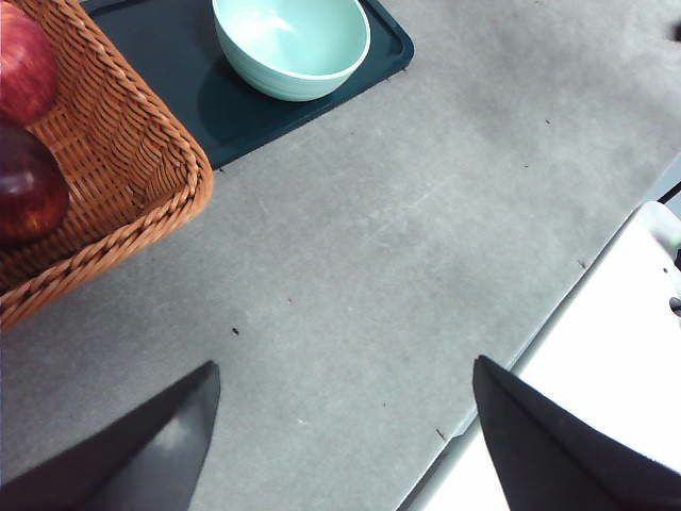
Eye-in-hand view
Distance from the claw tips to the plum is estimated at 21.7 centimeters.
